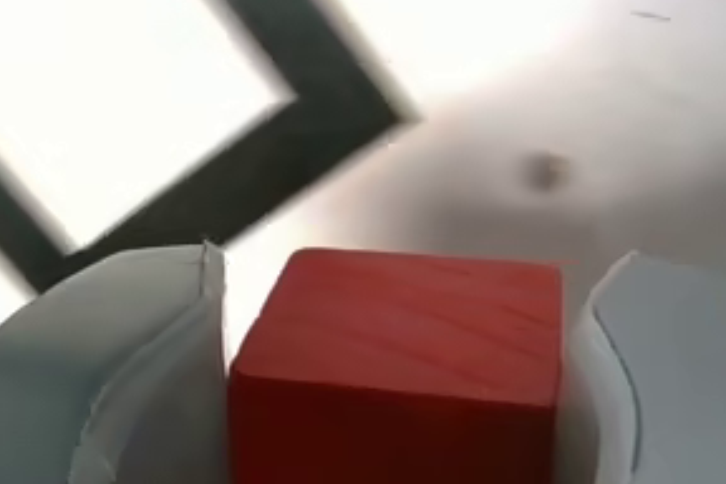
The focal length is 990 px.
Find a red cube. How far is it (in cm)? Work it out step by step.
Location: (391, 384)
Opposite edges: (231, 433), (551, 454)
Span in the image = √((551 - 231)² + (454 - 433)²) = 321 px
Actual span ≈ 3.6 cm
Depth = focal length × actual span / span in the image = 990 × 3.6 / 321 = 11.1 cm
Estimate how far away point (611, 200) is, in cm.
18.7
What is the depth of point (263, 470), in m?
0.118
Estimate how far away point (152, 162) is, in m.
0.208
